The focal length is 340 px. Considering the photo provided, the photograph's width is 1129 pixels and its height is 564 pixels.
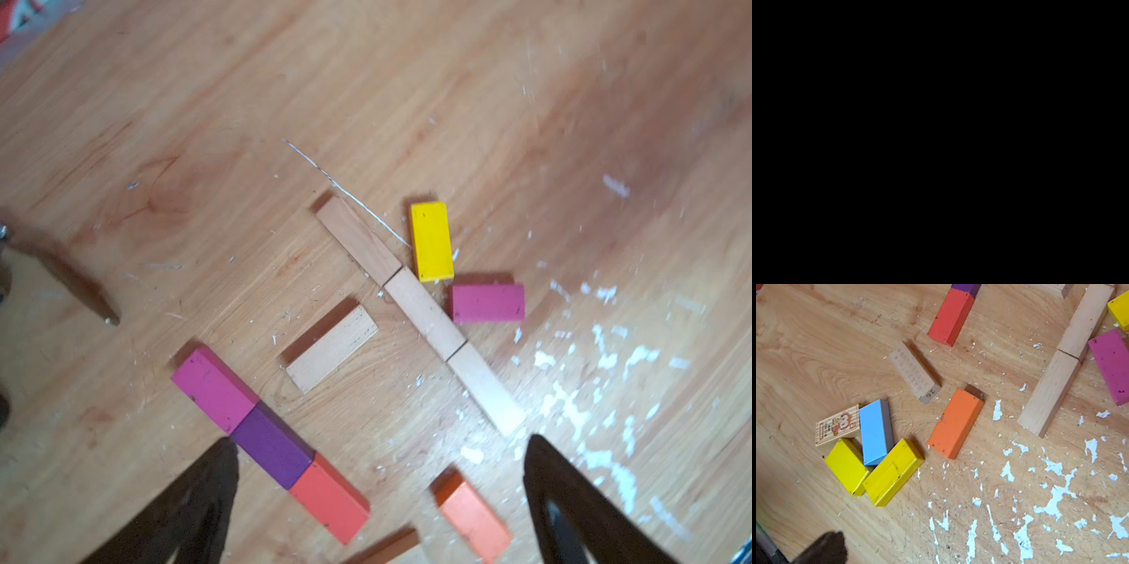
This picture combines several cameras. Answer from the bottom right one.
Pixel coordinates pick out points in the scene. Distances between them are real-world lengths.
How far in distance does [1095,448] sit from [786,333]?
0.460 meters

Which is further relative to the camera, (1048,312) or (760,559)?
(760,559)

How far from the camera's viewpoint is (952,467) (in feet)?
1.163

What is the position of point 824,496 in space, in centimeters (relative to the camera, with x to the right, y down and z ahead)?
(-12.4, 6.8, 42.8)

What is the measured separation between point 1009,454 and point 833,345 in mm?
289

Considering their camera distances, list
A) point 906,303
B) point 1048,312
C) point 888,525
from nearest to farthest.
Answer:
point 1048,312 < point 888,525 < point 906,303

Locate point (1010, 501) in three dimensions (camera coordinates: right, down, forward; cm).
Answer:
(6.3, 6.3, 31.8)

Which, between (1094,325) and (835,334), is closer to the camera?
(1094,325)

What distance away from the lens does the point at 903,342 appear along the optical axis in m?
0.423

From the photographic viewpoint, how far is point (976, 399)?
342 millimetres

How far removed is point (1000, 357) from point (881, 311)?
18.9 centimetres

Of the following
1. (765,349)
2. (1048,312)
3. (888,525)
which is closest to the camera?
(1048,312)

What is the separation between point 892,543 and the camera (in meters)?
0.371

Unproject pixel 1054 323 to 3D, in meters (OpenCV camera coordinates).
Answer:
(0.115, -0.096, 0.327)

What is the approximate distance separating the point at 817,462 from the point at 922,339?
179 millimetres

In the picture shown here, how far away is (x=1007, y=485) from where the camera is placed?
1.055 ft

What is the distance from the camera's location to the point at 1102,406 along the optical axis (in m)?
0.289

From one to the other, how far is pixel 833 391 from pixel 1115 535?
354 millimetres

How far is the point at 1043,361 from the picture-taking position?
1.072ft

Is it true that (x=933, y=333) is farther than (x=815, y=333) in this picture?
No

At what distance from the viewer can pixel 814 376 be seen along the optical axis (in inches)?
19.09

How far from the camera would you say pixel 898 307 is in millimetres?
442

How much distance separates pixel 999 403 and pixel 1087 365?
3.71 inches
